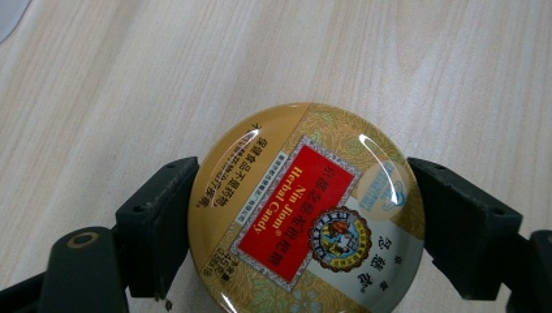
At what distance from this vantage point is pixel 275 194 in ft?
0.24

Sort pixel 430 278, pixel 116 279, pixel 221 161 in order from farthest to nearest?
pixel 430 278 > pixel 221 161 > pixel 116 279

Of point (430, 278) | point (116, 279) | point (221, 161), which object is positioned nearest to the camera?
point (116, 279)

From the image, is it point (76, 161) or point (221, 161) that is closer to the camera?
point (221, 161)

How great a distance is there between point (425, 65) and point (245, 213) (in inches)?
3.81

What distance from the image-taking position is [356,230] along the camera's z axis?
7.1cm

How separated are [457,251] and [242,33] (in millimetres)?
108

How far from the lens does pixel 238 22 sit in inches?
4.72

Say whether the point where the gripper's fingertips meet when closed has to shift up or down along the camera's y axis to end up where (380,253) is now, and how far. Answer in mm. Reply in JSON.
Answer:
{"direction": "down", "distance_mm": 18}

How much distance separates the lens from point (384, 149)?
0.249 feet

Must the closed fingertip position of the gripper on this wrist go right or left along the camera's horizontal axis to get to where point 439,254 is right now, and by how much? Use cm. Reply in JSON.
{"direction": "right", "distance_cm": 3.5}

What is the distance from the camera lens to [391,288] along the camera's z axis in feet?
0.23

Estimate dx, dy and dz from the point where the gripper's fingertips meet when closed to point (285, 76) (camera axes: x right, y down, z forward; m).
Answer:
(-0.006, -0.039, 0.003)

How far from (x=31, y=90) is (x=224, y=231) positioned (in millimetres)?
102

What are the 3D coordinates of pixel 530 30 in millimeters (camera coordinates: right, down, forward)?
(111, -54, 122)

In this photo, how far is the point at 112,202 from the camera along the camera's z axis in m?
0.10

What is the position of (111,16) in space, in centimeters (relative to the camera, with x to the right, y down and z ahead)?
(-7.0, -6.0, 11.9)

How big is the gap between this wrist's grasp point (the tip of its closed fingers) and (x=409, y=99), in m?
0.05

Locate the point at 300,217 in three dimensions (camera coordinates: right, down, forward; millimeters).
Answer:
(7, 16, 76)

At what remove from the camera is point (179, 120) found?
0.365 feet

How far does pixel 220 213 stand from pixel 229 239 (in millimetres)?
10

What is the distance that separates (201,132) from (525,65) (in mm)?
139

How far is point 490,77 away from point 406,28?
40mm

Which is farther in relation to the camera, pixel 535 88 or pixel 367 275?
pixel 535 88

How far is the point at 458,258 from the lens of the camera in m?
0.07

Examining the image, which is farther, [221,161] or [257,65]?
[257,65]

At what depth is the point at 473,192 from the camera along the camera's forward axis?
7.1 cm
